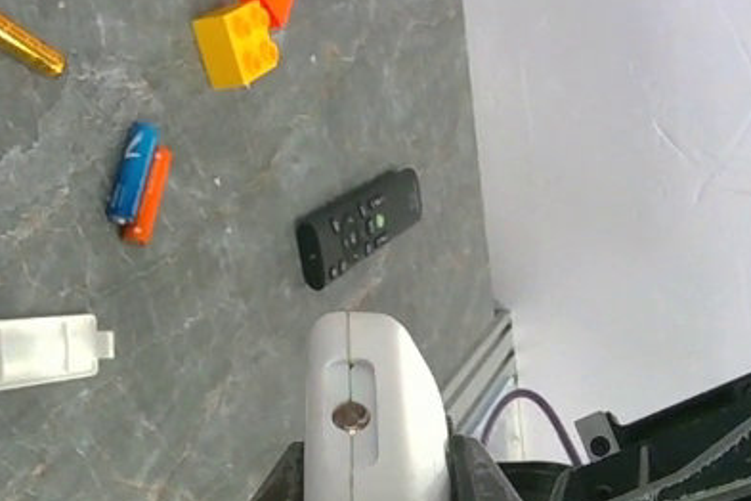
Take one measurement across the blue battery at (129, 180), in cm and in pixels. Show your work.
Physical size: about 4.1 cm
Edges: (117, 222), (147, 125)
Size in the image = sqrt((147 - 117)^2 + (222 - 125)^2) = 102 px
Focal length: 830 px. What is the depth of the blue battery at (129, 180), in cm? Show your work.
Distance from the camera = focal length * physical size / size in the image = 830 * 4.1 / 102 = 33.4 cm
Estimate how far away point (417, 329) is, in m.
0.626
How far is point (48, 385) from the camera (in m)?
0.306
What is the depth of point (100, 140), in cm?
32.6
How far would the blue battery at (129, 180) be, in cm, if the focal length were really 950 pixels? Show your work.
Distance from the camera = focal length * physical size / size in the image = 950 * 4.1 / 102 = 38.2 cm
